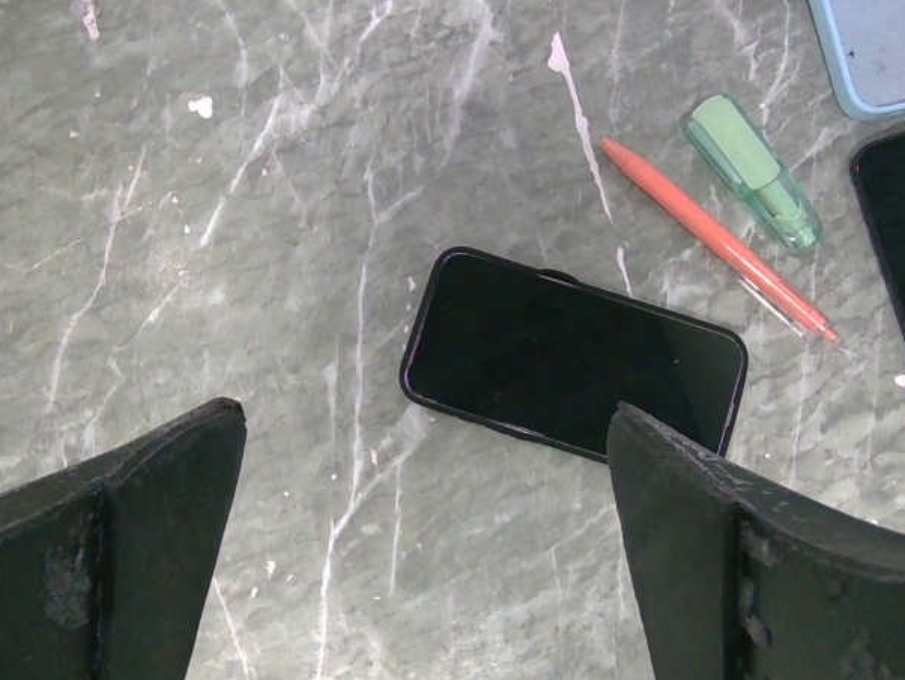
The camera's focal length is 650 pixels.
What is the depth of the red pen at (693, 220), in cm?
30.8
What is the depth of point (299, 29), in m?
0.32
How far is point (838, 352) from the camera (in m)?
0.31
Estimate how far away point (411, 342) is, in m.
0.29
